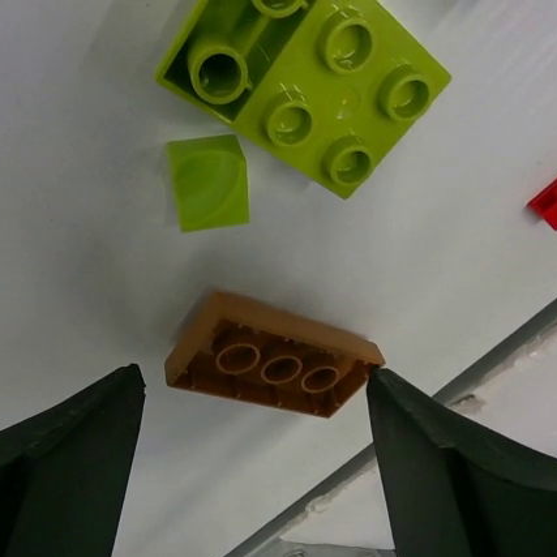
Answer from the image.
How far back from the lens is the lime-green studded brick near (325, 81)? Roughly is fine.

Approximately 4 inches

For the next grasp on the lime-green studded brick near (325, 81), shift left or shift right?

Right

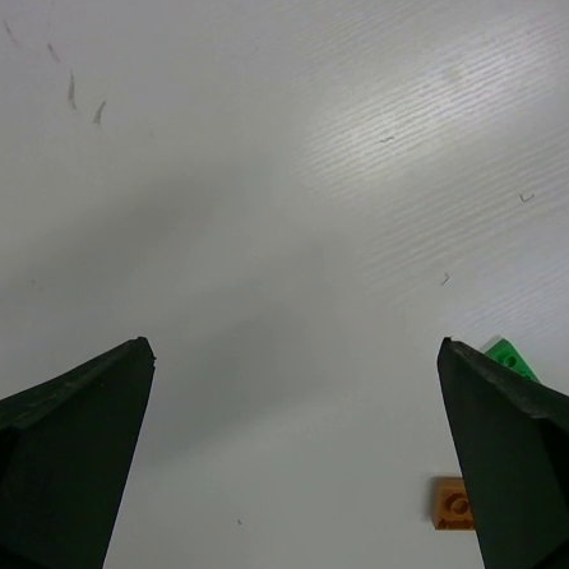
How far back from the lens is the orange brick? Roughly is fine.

Approximately 13 inches

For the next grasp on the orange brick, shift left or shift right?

Right

